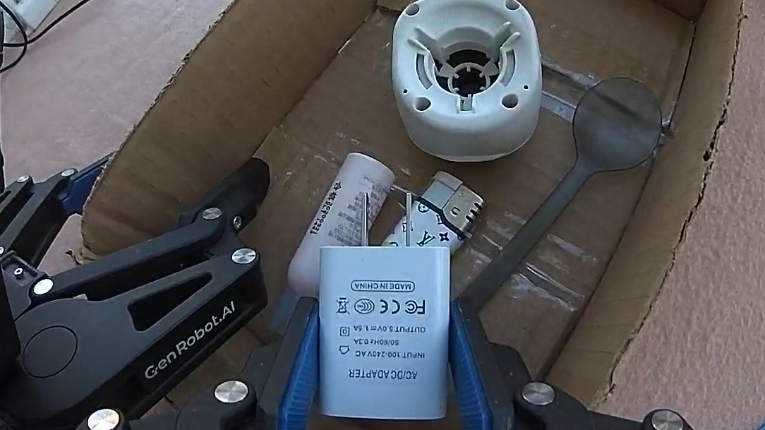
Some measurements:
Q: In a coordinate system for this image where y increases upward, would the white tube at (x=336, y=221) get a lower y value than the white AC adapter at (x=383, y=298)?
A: no
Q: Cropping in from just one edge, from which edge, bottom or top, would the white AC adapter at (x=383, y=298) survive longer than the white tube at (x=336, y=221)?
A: top
